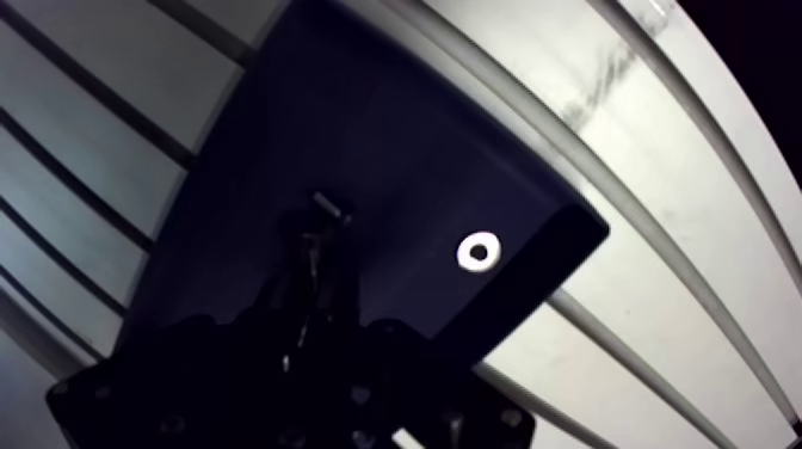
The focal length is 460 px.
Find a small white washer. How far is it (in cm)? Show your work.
Position in the image: (482, 239)
Edges: (457, 251), (500, 251)
Size in the image = 500 - 457 = 43 px
Physical size ≈ 1.7 cm
Distance from the camera = focal length × physical size / size in the image = 460 × 1.7 / 43 = 18.2 cm
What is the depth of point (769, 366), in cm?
20.1
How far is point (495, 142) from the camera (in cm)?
15.7
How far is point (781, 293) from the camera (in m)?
0.18
